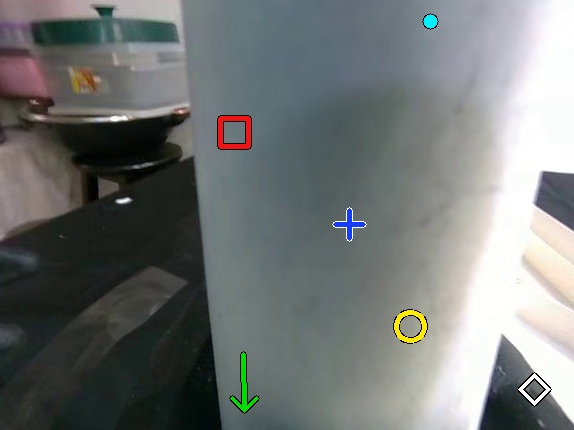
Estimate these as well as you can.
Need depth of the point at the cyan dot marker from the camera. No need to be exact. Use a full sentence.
The point at the cyan dot marker appears at a camera distance of 4 cm.
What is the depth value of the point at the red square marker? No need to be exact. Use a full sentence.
The depth of the point at the red square marker is 5 cm.
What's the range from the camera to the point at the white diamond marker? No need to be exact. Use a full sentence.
The estimated depth of the point at the white diamond marker from the camera is 6 cm.
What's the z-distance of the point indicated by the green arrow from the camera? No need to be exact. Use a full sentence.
The estimated depth of the point indicated by the green arrow from the camera is 6 cm.
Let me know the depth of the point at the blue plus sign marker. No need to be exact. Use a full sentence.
The point at the blue plus sign marker sits 5 cm from the camera.
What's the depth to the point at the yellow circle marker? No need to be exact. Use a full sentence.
The camera depth at the point at the yellow circle marker is 5 cm.
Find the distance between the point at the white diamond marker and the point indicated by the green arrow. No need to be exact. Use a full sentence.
The real-world distance between the point at the white diamond marker and the point indicated by the green arrow is approximately 5 cm.
